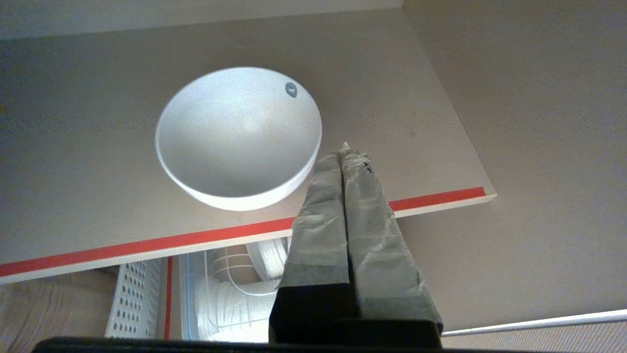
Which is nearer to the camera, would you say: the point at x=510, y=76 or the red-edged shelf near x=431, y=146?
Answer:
The point at x=510, y=76.
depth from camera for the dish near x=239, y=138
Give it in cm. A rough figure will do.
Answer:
27 centimetres.
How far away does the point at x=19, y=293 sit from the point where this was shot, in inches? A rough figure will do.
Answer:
13 inches.
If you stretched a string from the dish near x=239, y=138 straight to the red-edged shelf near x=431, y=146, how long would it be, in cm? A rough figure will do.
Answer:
18 centimetres.
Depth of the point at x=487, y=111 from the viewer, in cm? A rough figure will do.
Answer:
26 centimetres.
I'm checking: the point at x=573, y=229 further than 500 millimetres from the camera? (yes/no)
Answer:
No.
